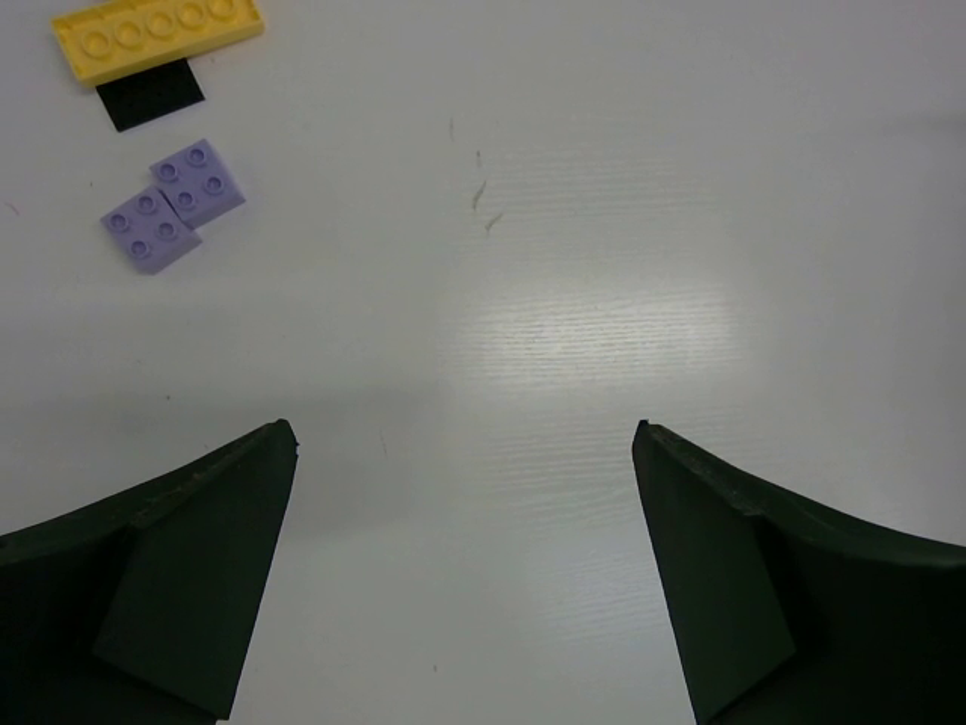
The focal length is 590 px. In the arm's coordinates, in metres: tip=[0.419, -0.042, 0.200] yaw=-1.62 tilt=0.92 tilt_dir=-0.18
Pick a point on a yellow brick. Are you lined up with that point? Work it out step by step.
Yellow brick: at (118, 38)
Where the gripper would land if lowered vertically: (423, 409)
Error right in the image ≈ -0.151 m
Error up in the image ≈ 0.188 m
Image right, in the arm's axes = (cos(yaw), sin(yaw)) = (cos(-1.62), sin(-1.62)) = (-0.049, -0.999)
Image up, in the arm's axes = (-sin(yaw), cos(yaw)) = (0.999, -0.049)
Move = error right * image right + error up * image up = -0.151 * (-0.049, -0.999) + 0.188 * (0.999, -0.049) = (0.195, 0.142) m
New position = tip + move = (0.419, -0.042) + (0.195, 0.142) = (0.614, 0.100) m
Length of the move = sqrt(0.195^2 + 0.142^2) = 0.241 m
Lined up (within 0.02 m)? 0.241 >= 0.02, so no
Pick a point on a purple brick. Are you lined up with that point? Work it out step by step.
Purple brick: at (196, 182)
Where the gripper would land if lowered vertically: (423, 409)
Error right in the image ≈ -0.115 m
Error up in the image ≈ 0.117 m
Image right, in the arm's axes = (cos(yaw), sin(yaw)) = (cos(-1.62), sin(-1.62)) = (-0.049, -0.999)
Image up, in the arm's axes = (-sin(yaw), cos(yaw)) = (0.999, -0.049)
Move = error right * image right + error up * image up = -0.115 * (-0.049, -0.999) + 0.117 * (0.999, -0.049) = (0.123, 0.109) m
New position = tip + move = (0.419, -0.042) + (0.123, 0.109) = (0.542, 0.067) m
Length of the move = sqrt(0.123^2 + 0.109^2) = 0.164 m
Lined up (within 0.02 m)? 0.164 >= 0.02, so no
